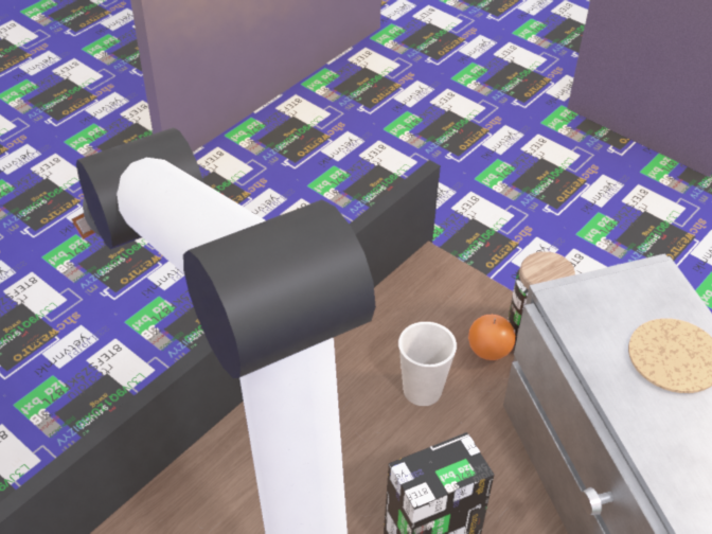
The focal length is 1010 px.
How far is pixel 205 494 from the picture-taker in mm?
1217

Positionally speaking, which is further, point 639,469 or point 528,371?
point 528,371

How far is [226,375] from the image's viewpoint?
124.3cm

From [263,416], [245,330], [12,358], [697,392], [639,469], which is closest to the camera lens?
[245,330]

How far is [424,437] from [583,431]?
0.260 m

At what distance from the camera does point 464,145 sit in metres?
2.746

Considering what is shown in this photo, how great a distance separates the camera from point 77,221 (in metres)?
1.127

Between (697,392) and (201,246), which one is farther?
(697,392)

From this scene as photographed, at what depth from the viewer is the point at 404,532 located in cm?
109.1

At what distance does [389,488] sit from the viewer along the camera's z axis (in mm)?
1092

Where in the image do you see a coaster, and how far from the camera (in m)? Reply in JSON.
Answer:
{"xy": [676, 355], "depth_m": 1.089}

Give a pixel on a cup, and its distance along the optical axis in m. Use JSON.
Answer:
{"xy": [425, 351], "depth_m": 1.312}

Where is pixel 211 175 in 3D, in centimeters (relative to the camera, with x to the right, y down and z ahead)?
(-38.2, -24.2, 264.8)

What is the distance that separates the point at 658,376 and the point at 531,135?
5.855 feet

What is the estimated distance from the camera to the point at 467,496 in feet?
3.498

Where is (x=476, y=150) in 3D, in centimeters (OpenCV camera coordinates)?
(32.5, -31.4, 273.2)

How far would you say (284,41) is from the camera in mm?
2779

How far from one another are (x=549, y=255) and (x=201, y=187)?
62.3 cm

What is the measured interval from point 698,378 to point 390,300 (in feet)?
1.596
